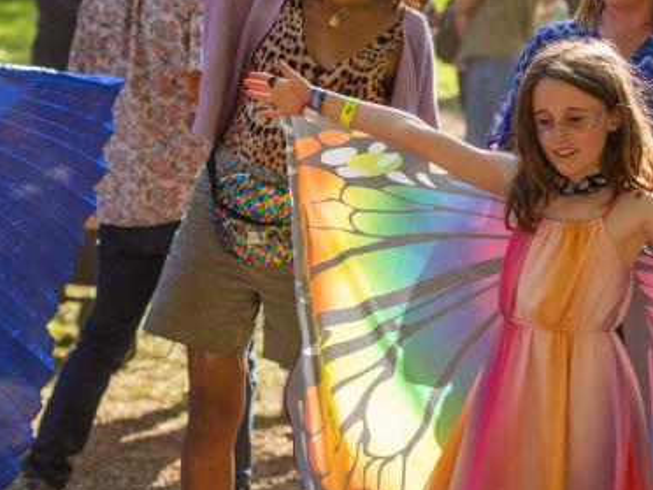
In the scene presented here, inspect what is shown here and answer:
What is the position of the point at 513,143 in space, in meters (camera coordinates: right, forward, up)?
(0.40, 4.08, 0.22)

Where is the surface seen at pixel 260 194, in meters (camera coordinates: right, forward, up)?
(-0.16, 4.59, 0.12)

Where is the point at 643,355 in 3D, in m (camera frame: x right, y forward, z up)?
(0.67, 4.03, -0.23)

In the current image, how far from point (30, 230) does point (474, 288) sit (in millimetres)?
1603

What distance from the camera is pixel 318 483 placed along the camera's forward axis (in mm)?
4042

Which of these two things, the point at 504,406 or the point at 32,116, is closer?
the point at 504,406

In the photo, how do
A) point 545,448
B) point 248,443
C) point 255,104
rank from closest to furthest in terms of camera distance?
point 545,448
point 255,104
point 248,443

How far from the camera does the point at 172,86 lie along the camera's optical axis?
6.12m

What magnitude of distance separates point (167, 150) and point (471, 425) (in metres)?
2.37

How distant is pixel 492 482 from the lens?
383 cm

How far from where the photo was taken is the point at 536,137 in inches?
153

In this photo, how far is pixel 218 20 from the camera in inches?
179

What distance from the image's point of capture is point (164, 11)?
6.08m

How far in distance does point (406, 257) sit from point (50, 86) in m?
1.52

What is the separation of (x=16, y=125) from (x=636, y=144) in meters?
2.00

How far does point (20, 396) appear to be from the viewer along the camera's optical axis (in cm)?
513

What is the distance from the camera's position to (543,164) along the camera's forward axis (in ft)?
12.7

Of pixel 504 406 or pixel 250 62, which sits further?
pixel 250 62

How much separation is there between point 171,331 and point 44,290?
0.65 metres

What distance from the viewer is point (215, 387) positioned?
4756mm

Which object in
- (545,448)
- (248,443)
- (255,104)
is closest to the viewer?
(545,448)

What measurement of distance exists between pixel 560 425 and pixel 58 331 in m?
5.29

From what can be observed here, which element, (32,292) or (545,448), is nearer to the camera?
(545,448)
